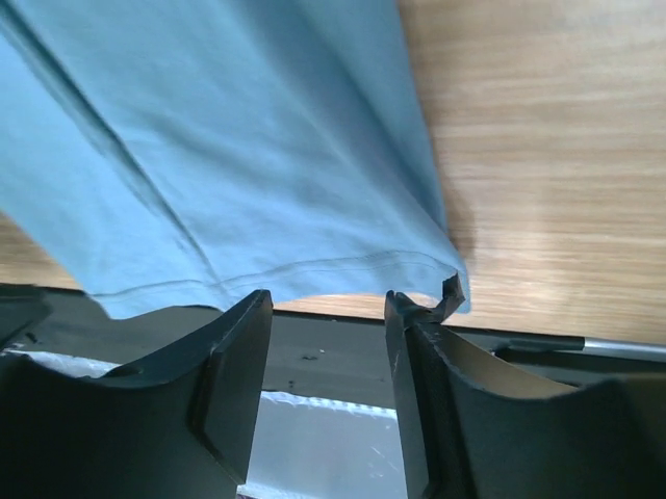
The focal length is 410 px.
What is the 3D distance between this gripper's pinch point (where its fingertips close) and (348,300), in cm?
8.5

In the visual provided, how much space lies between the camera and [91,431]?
0.045 m

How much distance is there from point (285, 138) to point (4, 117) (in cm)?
14.5

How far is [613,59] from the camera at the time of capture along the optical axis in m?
0.117

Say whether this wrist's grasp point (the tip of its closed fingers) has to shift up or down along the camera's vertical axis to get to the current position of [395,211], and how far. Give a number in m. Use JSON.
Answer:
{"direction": "up", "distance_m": 0.033}

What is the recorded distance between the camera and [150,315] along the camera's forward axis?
303mm

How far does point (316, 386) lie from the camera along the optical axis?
31.5 cm

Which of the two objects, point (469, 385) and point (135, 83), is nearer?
point (469, 385)

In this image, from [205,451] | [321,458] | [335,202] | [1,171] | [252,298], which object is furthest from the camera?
[321,458]

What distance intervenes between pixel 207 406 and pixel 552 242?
0.151 meters

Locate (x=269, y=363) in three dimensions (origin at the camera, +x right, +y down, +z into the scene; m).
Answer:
(-0.050, 0.086, 0.308)

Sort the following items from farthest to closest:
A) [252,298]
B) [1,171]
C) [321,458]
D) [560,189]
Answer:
[321,458], [1,171], [560,189], [252,298]

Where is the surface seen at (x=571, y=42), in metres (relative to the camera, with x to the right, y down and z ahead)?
(0.068, -0.060, 0.116)

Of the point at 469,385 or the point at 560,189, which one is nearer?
the point at 469,385

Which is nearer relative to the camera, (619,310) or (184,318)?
(619,310)

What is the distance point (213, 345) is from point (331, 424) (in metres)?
0.313

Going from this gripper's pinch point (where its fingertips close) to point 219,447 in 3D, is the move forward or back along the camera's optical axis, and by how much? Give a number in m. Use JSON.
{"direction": "back", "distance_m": 0.067}

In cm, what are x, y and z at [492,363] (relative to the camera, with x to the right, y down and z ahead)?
(3.3, 2.4, 8.3)

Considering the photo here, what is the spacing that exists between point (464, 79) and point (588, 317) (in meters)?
0.136

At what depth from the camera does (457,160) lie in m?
0.152

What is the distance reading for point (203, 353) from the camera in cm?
8.3

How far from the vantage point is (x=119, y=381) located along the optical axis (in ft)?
0.187

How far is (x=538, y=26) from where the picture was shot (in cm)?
11.5

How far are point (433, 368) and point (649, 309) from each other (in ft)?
0.514

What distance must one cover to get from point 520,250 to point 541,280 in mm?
22

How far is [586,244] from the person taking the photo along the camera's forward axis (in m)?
0.165

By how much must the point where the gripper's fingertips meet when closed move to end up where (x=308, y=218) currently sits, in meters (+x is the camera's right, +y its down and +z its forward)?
(-0.009, -0.032, 0.037)
